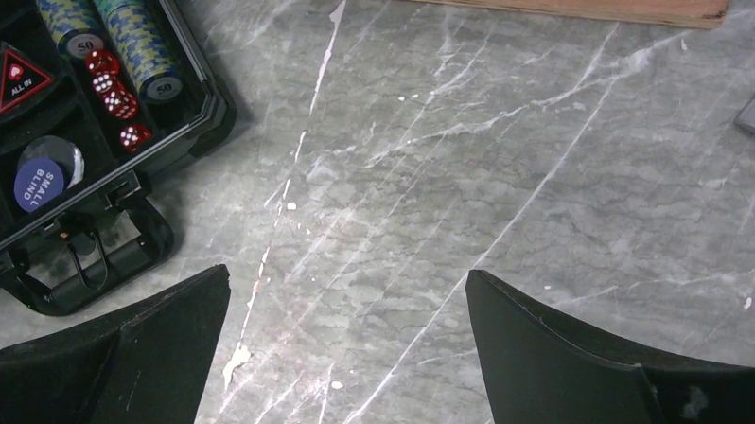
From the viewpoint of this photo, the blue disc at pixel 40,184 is 341 mm away.
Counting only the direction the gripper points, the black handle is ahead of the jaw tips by 83 mm.
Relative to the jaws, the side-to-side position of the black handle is 236 mm left.
